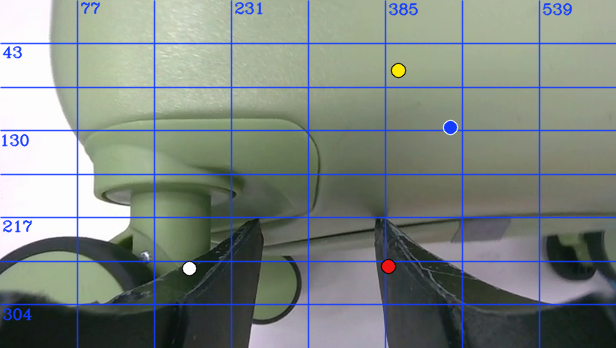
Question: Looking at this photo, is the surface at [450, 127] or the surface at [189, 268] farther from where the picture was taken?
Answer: The surface at [450, 127]

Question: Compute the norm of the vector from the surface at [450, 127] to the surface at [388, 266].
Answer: ~4.8 centimeters

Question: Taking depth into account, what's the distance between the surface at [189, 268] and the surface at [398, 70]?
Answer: ~7.9 centimeters

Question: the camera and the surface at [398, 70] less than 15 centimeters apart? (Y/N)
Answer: Y

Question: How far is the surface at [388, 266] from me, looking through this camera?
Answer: ~11.6 centimeters

